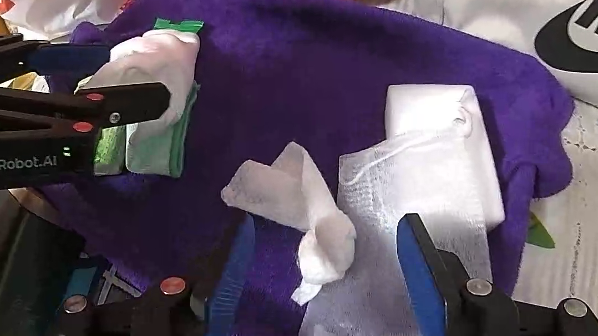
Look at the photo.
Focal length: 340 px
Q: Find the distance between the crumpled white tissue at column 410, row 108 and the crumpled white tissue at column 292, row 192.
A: They're about 0.074 m apart.
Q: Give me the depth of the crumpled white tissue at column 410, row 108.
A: Approximately 0.171 m.
